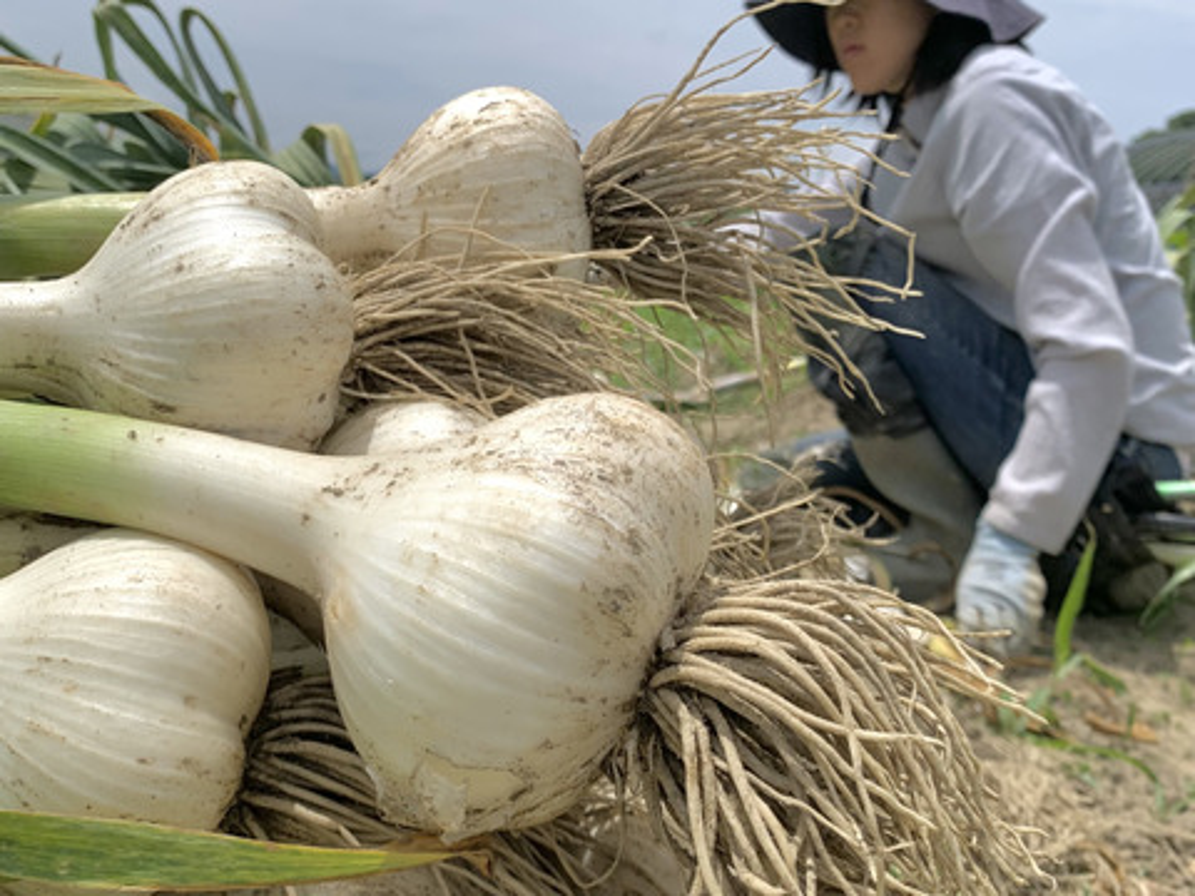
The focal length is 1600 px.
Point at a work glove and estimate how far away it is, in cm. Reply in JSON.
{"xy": [999, 591], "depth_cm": 174.7}
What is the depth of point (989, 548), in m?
1.791
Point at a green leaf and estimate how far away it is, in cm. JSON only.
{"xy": [1074, 603], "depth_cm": 161.8}
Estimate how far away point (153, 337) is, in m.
0.965
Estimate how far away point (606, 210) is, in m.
1.160
